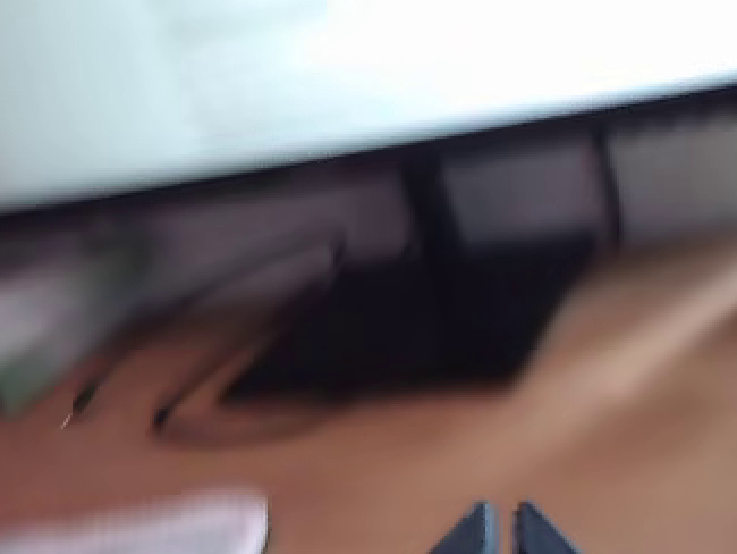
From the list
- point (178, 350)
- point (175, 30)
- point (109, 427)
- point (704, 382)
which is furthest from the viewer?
point (178, 350)

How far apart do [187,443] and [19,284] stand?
0.214m

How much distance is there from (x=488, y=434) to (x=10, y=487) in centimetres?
27.1

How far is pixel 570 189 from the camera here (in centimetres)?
61.1

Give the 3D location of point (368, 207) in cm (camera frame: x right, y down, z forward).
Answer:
(0.0, -4.5, 67.0)

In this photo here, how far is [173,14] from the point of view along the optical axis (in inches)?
20.48

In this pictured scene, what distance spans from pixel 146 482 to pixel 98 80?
0.682 feet

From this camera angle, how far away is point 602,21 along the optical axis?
429 millimetres

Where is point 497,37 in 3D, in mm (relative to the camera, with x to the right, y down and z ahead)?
(57, -105, 452)

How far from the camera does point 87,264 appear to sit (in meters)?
0.714

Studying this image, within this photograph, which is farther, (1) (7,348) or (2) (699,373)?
(1) (7,348)

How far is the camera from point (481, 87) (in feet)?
1.526

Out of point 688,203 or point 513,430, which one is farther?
point 688,203

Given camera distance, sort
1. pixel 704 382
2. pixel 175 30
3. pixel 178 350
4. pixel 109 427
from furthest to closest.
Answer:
pixel 178 350, pixel 109 427, pixel 175 30, pixel 704 382

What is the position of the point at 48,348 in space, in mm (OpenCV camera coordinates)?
(-207, 47, 701)

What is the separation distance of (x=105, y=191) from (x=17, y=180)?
6.0 centimetres

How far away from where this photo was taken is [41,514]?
0.527m

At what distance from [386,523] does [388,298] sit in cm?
22.2

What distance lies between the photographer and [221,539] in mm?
440

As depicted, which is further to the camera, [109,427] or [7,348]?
[7,348]

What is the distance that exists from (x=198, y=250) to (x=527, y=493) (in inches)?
15.54

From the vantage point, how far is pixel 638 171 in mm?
587

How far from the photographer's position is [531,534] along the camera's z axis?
11.5 cm
